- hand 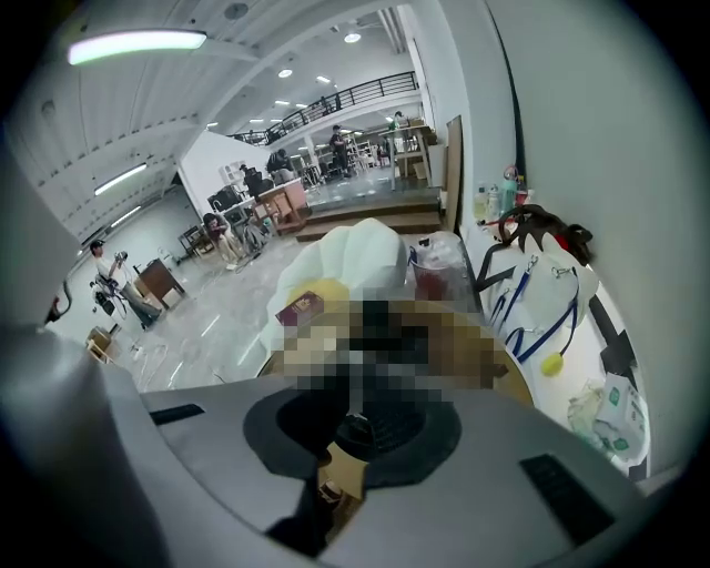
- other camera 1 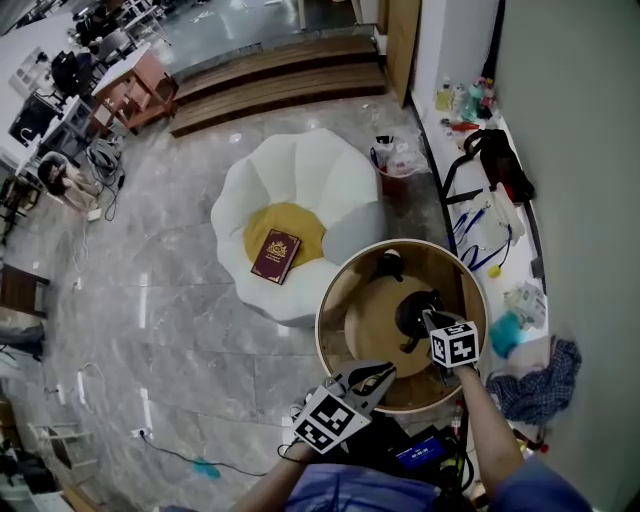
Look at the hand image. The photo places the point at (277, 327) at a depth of 0.8 meters.
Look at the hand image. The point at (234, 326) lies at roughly 1.3 meters from the camera.
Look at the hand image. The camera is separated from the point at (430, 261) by 0.8 meters.
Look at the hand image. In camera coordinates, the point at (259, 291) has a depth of 1.6 meters.
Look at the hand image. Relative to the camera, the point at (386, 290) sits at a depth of 0.6 meters.
